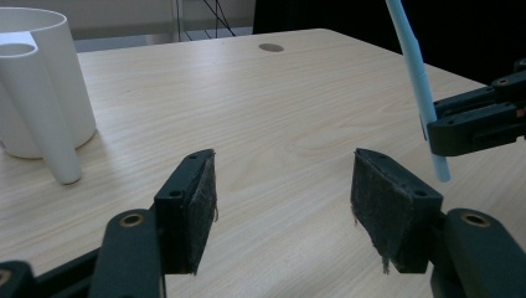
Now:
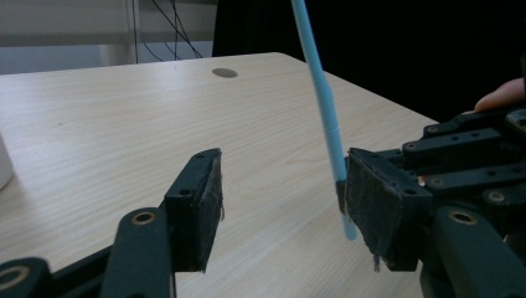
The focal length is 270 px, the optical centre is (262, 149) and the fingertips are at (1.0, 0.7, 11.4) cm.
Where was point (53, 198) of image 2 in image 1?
[130, 149]
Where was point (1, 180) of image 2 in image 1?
[88, 133]
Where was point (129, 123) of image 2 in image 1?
[186, 90]
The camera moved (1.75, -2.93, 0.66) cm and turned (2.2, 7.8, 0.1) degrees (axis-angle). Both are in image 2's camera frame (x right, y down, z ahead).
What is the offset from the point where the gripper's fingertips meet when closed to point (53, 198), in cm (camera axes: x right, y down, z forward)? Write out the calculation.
In image 1: (130, 149)
Lens distortion: small
With the camera's turn undone = (130, 149) rotated by (-2.2, -7.8, -0.1) degrees = (81, 160)
Parallax in y = 160 - 198 = -38 px
Pixels from centre = 160 - 149 = 11 px
Depth = (focal length * move down - pixels from centre * move ahead) / parallax = (270 * (-2.93) - 11 * 0.66) / (-38) = (-791.1 - 7.26) / (-38) = -798.36 / (-38) = 21.0 cm
Right of the camera = (x - centre x) * depth / focal length = (53 - 262) * 21.0 / 270 = -16.3 cm
Down from the camera = (y - centre y) * depth / focal length = (198 - 149) * 21.0 / 270 = 3.8 cm
Offset = (right, down, depth) - fingertips = (-16.3, 3.8, 21.0) - (1.0, 0.7, 11.4) = (-17.3, 3.1, 9.6) cm
Would the fingertips close on that exact spot? no
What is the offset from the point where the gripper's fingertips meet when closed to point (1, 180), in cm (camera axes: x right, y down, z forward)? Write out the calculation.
In image 1: (88, 133)
Lens distortion: small
With the camera's turn undone = (88, 133) rotated by (-2.2, -7.8, -0.1) degrees = (31, 143)
Parallax in y = 143 - 180 = -37 px
Pixels from centre = 143 - 149 = -6 px
Depth = (focal length * move down - pixels from centre * move ahead) / parallax = (270 * (-2.93) - (-6) * 0.66) / (-37) = (-791.1 - (-3.96)) / (-37) = -787.14 / (-37) = 21.3 cm
Right of the camera ~ -20.8 cm
Down from the camera ~ 2.5 cm
Offset = (right, down, depth) - fingertips = (-20.8, 2.5, 21.3) - (1.0, 0.7, 11.4) = (-21.8, 1.8, 9.9) cm
Would the fingertips close on that exact spot? no
